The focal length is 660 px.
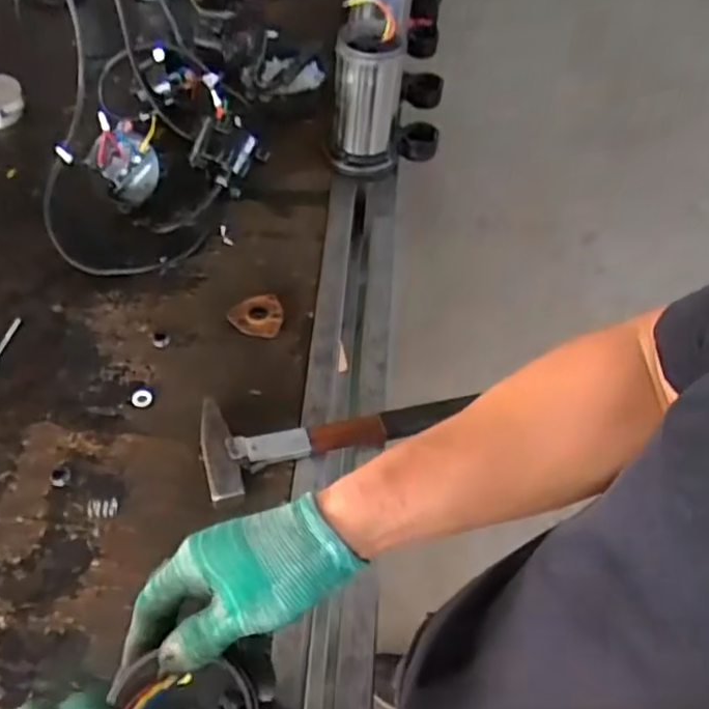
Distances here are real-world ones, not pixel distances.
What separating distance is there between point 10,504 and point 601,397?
58.9 cm

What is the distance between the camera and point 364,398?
0.80 metres

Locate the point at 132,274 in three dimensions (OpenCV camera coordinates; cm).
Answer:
(-30.0, -10.6, 88.4)

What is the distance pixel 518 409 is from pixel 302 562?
157 millimetres

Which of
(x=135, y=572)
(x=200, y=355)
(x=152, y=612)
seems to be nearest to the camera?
(x=152, y=612)

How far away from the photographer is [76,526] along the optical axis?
65.8 cm

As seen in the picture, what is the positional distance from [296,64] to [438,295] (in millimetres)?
1033

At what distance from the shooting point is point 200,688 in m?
0.38

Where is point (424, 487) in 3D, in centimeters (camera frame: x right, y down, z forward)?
(4.0, 7.9, 38.6)

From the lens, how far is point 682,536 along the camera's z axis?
254 mm

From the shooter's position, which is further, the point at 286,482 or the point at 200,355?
the point at 200,355

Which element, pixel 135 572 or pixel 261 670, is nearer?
pixel 261 670

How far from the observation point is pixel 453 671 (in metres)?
0.37

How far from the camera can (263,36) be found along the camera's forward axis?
1151 millimetres

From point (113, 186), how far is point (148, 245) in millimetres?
110

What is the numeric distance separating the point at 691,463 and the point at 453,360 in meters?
1.95

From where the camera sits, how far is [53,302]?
2.767 feet

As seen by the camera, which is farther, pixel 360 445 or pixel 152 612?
pixel 360 445

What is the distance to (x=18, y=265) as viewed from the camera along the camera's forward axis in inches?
34.75

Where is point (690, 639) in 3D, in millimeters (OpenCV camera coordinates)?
(122, 104, 242)

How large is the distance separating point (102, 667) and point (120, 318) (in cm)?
42.1

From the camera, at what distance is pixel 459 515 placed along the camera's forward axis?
15.85 inches

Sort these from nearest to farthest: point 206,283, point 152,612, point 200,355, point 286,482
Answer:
point 152,612, point 286,482, point 200,355, point 206,283
